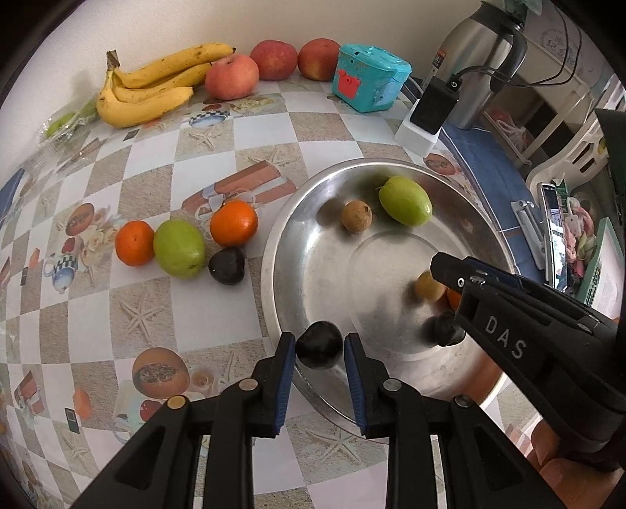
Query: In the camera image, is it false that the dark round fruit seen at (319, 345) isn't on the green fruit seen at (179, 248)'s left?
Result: no
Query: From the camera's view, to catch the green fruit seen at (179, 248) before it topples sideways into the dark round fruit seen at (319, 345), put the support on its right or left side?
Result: right
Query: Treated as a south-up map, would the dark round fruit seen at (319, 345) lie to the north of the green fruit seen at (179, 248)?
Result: yes
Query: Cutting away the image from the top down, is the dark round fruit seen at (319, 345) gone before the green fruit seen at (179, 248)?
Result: no
